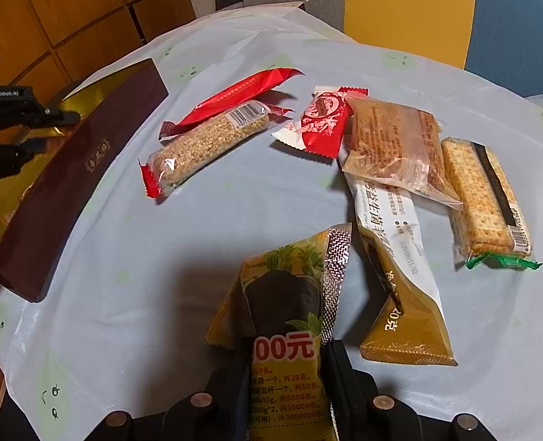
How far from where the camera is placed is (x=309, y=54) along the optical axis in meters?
0.304

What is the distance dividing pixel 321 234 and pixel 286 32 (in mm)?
396

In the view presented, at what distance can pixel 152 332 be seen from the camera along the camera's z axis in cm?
13.4

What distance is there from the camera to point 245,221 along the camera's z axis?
0.165 meters

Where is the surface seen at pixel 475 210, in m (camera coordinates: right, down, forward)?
(0.114, -0.011, 0.131)

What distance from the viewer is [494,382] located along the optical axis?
0.088m

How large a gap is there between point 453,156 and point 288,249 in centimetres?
13.2

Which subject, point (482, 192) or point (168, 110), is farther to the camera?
point (168, 110)

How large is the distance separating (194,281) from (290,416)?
91 mm

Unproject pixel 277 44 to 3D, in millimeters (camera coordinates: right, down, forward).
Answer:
(4, -245, 336)

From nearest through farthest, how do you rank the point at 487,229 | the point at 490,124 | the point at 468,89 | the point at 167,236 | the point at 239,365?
1. the point at 239,365
2. the point at 487,229
3. the point at 167,236
4. the point at 490,124
5. the point at 468,89

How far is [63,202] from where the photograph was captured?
0.187 meters

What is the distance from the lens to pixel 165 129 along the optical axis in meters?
0.201

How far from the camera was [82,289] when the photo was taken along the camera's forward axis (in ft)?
0.522

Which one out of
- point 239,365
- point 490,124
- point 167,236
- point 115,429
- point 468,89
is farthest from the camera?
point 468,89

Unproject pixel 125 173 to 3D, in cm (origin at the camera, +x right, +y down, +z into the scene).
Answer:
(-12.5, -4.5, 22.0)

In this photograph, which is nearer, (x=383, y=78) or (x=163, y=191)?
(x=163, y=191)

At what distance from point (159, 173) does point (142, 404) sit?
140 mm

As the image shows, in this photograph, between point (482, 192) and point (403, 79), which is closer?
point (482, 192)

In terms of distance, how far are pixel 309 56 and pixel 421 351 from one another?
12.75 inches

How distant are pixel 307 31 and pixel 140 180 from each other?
47.7 cm

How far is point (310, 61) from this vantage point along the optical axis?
0.945 ft

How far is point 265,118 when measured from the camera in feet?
0.659
